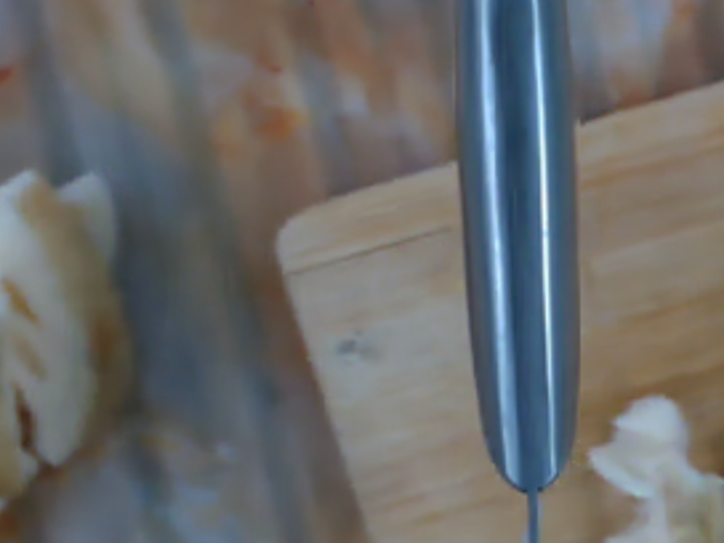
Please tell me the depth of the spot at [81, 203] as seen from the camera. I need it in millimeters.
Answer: 368 millimeters
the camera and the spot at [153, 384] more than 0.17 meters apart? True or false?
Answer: true
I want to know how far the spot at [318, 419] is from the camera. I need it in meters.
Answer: 0.377 meters
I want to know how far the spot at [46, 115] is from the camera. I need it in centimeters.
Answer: 38.7 centimeters
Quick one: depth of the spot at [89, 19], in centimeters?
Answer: 38.3 centimeters
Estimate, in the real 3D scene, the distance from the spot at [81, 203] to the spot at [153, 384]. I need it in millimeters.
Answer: 60 millimeters
